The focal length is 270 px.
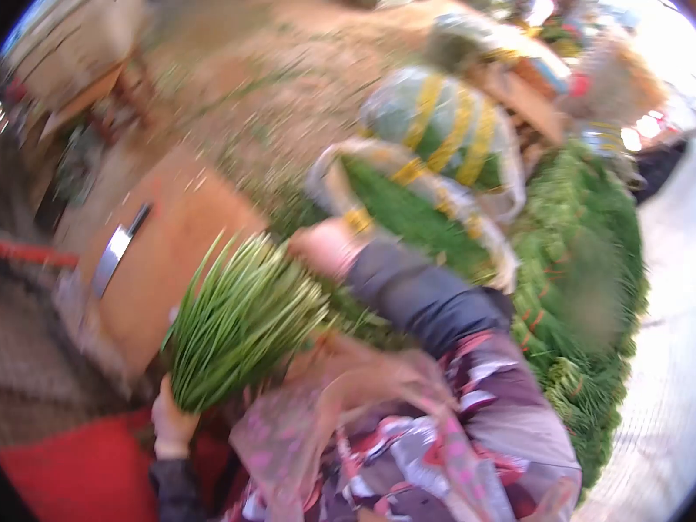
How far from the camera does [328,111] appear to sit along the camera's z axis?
3.221 feet

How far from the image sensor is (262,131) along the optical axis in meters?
0.903

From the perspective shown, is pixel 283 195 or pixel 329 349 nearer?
pixel 329 349

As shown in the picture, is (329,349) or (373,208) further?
(373,208)

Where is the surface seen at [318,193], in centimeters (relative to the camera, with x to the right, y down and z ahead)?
(-8.5, -19.2, 73.6)

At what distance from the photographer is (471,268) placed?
0.725 metres

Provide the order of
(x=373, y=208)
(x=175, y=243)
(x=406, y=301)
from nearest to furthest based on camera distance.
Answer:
(x=406, y=301) < (x=175, y=243) < (x=373, y=208)

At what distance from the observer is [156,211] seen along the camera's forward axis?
50.4cm

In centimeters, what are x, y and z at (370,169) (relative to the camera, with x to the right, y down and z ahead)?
(6.5, -25.9, 72.9)

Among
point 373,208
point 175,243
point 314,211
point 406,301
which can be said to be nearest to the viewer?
point 406,301

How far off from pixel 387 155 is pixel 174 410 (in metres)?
0.795

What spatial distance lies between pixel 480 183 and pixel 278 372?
847 mm

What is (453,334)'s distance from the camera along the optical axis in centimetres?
28.3

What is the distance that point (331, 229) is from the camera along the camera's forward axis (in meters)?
0.388

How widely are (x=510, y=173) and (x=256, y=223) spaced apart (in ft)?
2.663

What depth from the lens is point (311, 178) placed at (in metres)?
0.738

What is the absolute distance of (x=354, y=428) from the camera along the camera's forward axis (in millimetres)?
232

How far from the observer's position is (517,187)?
0.746 meters

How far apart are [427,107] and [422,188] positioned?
30.5 cm

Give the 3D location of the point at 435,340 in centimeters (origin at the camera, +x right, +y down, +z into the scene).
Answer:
(10.6, 9.7, 30.4)

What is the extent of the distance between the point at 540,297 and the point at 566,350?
246 millimetres

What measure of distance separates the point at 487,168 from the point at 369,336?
67.7 cm
